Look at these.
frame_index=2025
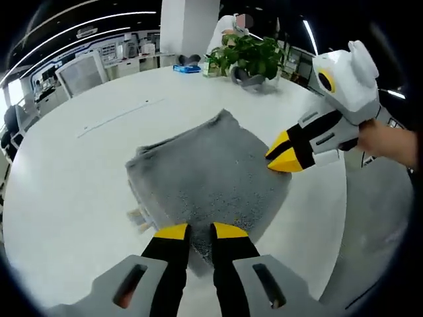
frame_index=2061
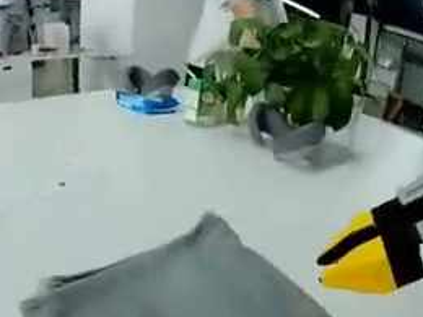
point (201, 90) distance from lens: 30.6 inches.
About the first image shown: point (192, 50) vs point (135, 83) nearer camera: Point (135, 83).
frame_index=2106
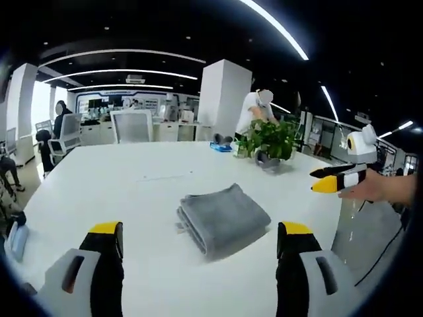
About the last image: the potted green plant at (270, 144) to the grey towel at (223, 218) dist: 24.5 inches.
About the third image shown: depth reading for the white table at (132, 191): 15.5 inches.
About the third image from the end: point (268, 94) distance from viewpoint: 21.8 inches.
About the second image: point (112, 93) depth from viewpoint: 43.0 inches.
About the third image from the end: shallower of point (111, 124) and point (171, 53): Point (111, 124).
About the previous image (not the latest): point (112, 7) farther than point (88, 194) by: 109.5 inches.
